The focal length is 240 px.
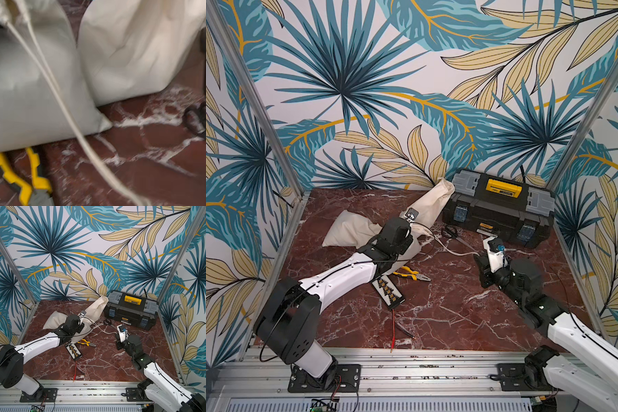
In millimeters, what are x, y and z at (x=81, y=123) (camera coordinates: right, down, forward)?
(-25, 27, 344)

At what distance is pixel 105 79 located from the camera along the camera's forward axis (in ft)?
1.208

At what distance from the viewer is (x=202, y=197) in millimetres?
277

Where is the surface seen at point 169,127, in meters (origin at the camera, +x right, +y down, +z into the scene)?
(0.107, 0.036, 0.361)

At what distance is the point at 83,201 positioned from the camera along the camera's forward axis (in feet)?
1.036

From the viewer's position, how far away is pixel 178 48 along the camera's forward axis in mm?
322

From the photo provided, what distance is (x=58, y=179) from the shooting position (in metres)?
0.345

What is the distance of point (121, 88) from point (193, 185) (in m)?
0.170

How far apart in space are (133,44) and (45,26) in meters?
0.119

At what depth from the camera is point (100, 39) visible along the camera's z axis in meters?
0.341

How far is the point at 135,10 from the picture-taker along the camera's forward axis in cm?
28.7

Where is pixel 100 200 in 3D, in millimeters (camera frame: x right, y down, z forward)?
(0, 116, 310)

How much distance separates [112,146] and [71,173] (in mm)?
65

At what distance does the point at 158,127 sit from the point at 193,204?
0.408ft

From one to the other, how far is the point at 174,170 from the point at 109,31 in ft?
0.647

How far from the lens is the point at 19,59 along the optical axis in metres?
0.281

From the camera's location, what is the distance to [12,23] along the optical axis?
0.721 ft
